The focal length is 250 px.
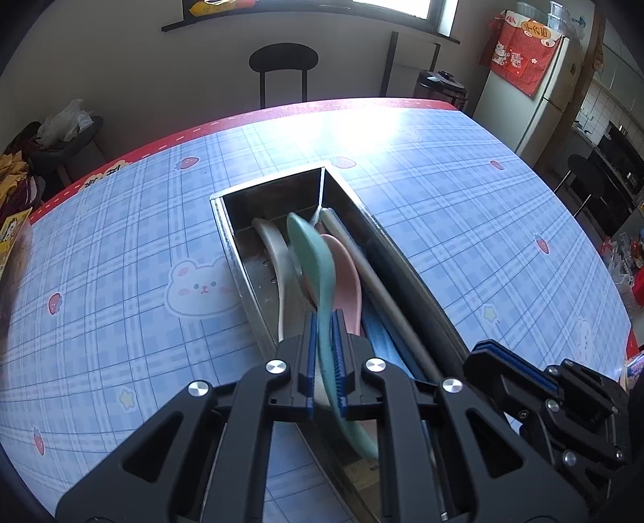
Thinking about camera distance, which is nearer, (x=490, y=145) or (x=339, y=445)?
(x=339, y=445)

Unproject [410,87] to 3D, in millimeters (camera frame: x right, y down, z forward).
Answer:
(521, -1005, 1143)

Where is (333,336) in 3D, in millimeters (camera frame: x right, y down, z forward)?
(5, 33, 100)

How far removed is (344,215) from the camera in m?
0.183

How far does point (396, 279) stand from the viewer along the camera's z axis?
0.149 m

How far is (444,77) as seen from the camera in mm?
855

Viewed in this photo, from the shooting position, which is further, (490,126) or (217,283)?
(490,126)

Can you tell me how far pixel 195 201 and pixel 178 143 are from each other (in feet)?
0.466

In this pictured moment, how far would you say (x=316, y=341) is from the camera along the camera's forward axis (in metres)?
0.111

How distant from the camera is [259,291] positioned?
0.167 meters

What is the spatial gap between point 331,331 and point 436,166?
26.3cm

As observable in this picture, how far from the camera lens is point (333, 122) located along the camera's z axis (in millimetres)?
311

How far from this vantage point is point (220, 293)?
16.5 centimetres

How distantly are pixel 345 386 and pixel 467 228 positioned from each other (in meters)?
0.216

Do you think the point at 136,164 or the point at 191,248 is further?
the point at 136,164

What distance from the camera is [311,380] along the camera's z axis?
76mm

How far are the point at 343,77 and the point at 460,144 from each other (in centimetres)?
96.7
